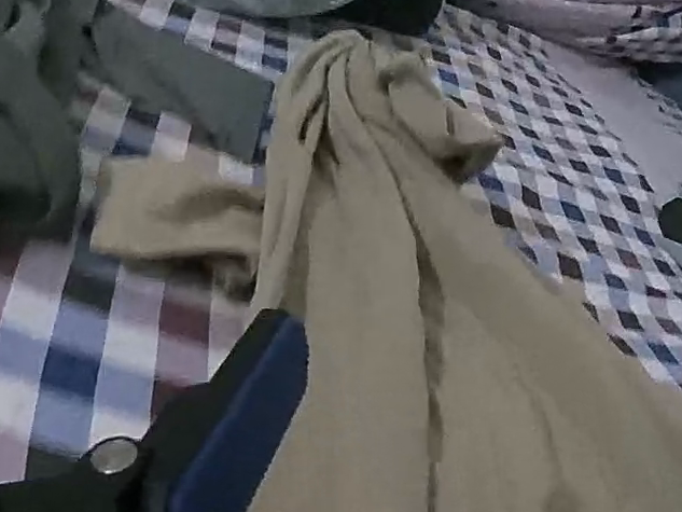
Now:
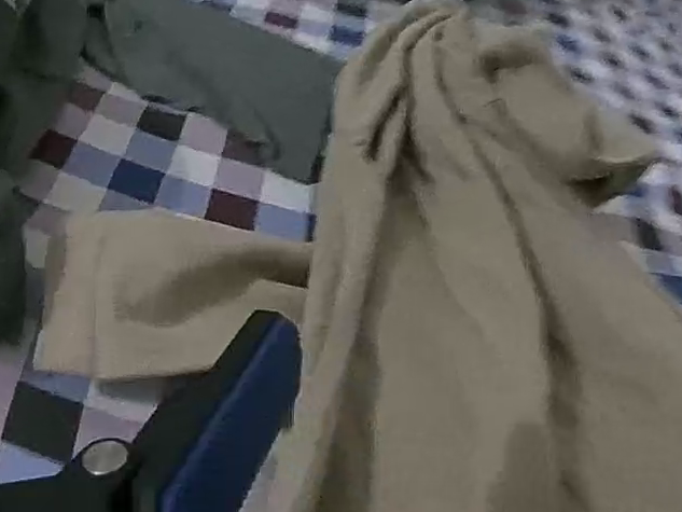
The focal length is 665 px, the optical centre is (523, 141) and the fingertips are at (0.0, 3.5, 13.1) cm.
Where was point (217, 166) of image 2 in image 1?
[185, 148]
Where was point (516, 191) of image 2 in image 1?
[399, 167]
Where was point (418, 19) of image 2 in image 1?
[333, 48]
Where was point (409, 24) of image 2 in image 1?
[327, 50]
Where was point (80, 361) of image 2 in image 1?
[122, 244]
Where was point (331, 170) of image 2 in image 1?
[274, 149]
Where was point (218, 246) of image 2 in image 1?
[210, 181]
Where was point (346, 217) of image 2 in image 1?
[286, 180]
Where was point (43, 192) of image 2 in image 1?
[78, 147]
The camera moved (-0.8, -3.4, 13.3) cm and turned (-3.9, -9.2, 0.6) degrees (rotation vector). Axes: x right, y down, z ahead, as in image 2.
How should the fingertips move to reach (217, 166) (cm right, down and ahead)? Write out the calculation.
Match in image 1: (185, 148)
Lens distortion: too large to triangulate
Estimated depth ≈ 30.4 cm
Right of the camera ≈ -15.2 cm
Down from the camera ≈ 1.3 cm
From the fingertips = (right, down, depth) − fingertips = (-15.2, 1.3, 30.4) − (0.0, 3.5, 13.1) = (-15.2, -2.2, 17.3) cm
Between the fingers? no
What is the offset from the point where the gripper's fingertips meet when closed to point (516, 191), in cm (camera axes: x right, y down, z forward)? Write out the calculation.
Match in image 1: (399, 167)
Lens distortion: small
Corrected for the turn = (399, 167) rotated by (3.9, 9.2, -0.6) degrees = (507, 122)
Parallax in y = 122 − 191 = -69 px
Pixels from centre = 122 − 141 = -19 px
Depth = (focal length × move down − pixels from centre × move ahead) / parallax = (665 × (-3.4) − (-19) × 13.3) / (-69) = (-2261 − (-252.7)) / (-69) = -2008.3 / (-69) = 29.1 cm
Right of the camera = (x − centre x) × depth / focal length = (516 − 523) × 29.1 / 665 = -0.3 cm
Down from the camera = (y − centre y) × depth / focal length = (191 − 141) × 29.1 / 665 = 2.2 cm
From the fingertips = (right, down, depth) − fingertips = (-0.3, 2.2, 29.1) − (0.0, 3.5, 13.1) = (-0.3, -1.3, 16.0) cm
Between the fingers? no
